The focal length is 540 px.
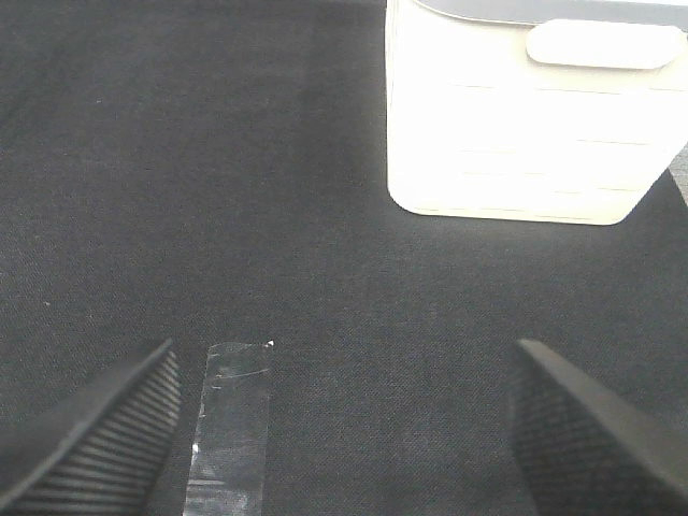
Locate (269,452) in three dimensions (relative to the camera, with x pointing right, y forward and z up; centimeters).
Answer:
(-4.7, 34.0, -13.4)

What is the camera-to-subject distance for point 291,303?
0.410 meters

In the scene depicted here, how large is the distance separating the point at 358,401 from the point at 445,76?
226 mm

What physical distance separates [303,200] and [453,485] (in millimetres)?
257

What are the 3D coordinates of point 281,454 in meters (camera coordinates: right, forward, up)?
(-0.040, 0.340, -0.135)

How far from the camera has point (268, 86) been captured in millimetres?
578

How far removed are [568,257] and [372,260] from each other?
0.540 ft

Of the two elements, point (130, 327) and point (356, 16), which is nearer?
point (130, 327)

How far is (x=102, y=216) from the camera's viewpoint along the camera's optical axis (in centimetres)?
45.4

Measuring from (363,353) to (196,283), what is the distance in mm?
140

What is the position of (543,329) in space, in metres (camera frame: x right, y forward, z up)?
(0.150, 0.407, -0.068)

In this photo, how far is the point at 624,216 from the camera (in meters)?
0.466

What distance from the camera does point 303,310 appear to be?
1.334ft

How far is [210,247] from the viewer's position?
0.439m

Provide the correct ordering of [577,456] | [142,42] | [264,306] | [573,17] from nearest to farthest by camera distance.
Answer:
[577,456] < [573,17] < [264,306] < [142,42]

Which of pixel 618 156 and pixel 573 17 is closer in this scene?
pixel 573 17

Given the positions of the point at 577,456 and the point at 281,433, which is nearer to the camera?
the point at 577,456

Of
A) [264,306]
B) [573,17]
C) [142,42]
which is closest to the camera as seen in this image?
[573,17]

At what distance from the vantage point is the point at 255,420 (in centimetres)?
35.2

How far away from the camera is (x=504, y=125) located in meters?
0.391

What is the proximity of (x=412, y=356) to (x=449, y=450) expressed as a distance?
0.068 m

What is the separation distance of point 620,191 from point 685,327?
11.5 centimetres

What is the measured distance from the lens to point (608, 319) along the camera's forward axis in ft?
1.363
